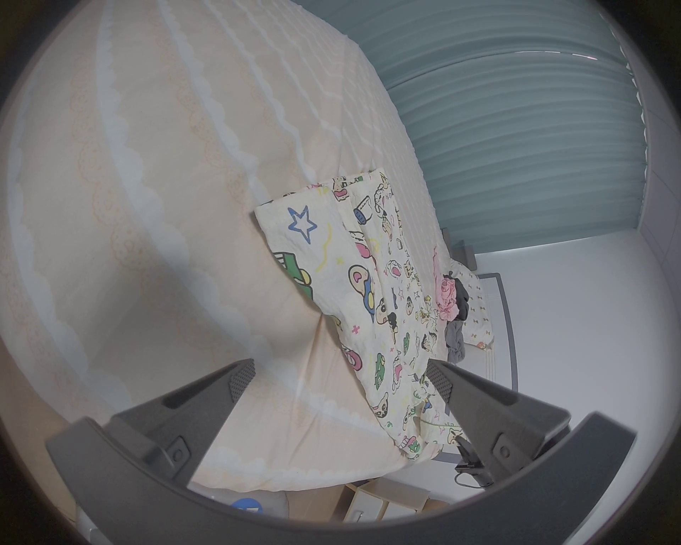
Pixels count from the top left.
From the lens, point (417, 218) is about 62.2 cm away.
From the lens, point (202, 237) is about 9.3 cm away.
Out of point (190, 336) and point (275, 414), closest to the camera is point (190, 336).
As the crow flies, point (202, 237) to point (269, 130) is 12.4 cm.
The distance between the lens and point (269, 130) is 14.1 cm.
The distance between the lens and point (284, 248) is 12.9 cm.
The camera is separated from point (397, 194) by 44.9 cm.
